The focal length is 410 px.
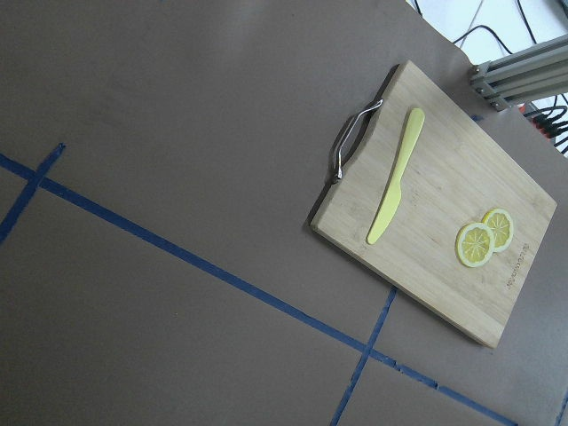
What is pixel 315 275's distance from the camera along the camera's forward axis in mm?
469

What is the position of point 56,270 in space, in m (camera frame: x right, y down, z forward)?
(-0.203, 0.049, 0.367)

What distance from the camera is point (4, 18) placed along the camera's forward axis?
34.7 cm

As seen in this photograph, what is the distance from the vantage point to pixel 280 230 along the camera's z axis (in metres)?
0.451

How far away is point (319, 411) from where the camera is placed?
47.5cm

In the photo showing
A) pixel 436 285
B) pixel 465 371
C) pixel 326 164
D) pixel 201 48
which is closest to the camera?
pixel 201 48

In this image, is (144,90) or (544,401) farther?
(544,401)

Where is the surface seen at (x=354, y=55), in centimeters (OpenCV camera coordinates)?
(8.2, -18.8, 48.4)

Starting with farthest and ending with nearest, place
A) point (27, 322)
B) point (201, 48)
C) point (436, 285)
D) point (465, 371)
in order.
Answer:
point (465, 371) > point (436, 285) > point (201, 48) > point (27, 322)

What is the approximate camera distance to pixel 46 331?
0.365 m

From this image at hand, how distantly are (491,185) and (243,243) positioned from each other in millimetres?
353

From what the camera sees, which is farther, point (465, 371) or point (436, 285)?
point (465, 371)

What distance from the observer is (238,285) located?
1.423 feet

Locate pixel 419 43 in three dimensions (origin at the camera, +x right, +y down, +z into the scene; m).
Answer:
(0.170, -0.217, 0.521)

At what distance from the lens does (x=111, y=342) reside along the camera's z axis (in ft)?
1.267

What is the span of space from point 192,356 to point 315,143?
0.262 metres

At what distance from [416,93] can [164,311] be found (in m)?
0.384

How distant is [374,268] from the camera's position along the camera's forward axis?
0.487 m

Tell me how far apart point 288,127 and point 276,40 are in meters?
0.094

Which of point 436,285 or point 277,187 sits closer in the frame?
point 277,187

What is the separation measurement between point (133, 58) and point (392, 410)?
0.497 m

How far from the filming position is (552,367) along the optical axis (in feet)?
2.081

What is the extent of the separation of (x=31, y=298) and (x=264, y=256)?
21.8 cm
